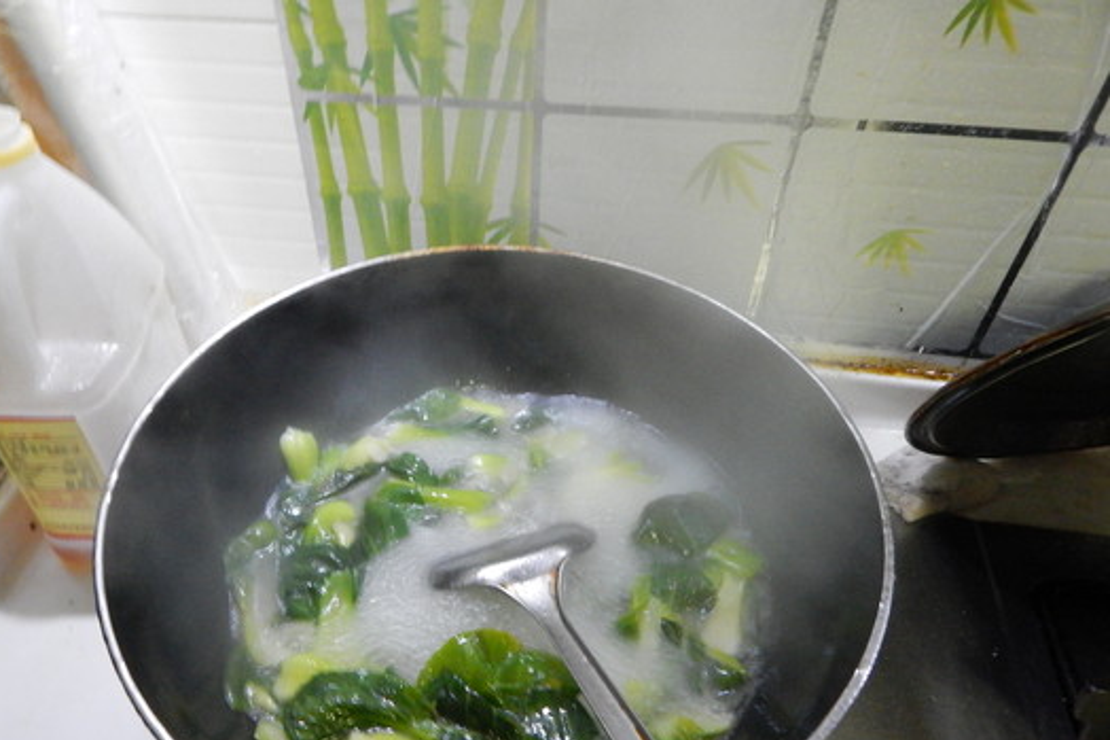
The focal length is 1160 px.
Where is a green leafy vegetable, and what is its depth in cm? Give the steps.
Pixel: (350, 707)
Edges: (280, 719), (420, 694)
Size in pixels = √((420 − 280)² + (719 − 694)²) = 142 px
Real size ≈ 5.9 cm
Distance from the camera = focal length × real size / size in pixels = 1160 × 5.9 / 142 = 48.2 cm
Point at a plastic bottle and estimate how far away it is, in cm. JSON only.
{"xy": [49, 312], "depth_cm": 52.9}
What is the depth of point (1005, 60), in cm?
50.3
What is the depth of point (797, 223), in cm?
58.7
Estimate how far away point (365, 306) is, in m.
0.568
